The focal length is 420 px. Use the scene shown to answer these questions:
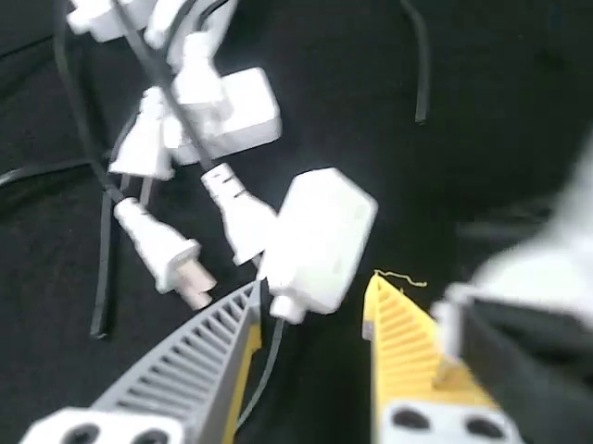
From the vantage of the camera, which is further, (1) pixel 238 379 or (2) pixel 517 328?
(1) pixel 238 379

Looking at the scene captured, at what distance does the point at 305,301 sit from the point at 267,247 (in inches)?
0.98

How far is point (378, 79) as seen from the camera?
8.56 inches

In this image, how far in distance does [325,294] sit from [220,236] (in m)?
0.05

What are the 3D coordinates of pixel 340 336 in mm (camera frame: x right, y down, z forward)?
(21, 47, 163)

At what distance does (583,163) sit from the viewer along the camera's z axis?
0.20 metres

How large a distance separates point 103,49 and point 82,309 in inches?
5.30

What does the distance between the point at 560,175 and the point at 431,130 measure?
0.204 ft

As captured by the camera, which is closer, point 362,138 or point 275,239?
point 275,239

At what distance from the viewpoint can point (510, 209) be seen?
0.19m

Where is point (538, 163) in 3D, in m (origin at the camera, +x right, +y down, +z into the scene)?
(0.119, -0.025, 0.200)

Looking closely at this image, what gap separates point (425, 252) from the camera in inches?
7.05

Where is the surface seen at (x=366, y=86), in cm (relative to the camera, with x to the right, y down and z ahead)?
(4.1, -6.6, 21.5)

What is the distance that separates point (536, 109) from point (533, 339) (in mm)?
186

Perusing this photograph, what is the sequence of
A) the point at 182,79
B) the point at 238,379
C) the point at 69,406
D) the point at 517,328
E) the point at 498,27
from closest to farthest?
1. the point at 517,328
2. the point at 238,379
3. the point at 69,406
4. the point at 182,79
5. the point at 498,27

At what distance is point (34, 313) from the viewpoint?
16.3 centimetres

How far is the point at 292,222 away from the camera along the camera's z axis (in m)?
0.16

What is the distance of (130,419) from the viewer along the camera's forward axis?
7.2cm

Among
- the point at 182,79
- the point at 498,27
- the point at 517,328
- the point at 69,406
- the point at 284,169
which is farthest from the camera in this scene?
the point at 498,27

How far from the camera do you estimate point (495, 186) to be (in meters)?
0.19

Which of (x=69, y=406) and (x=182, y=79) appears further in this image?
(x=182, y=79)

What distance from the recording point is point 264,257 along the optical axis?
157mm

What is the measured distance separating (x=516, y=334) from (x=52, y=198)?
0.594 feet
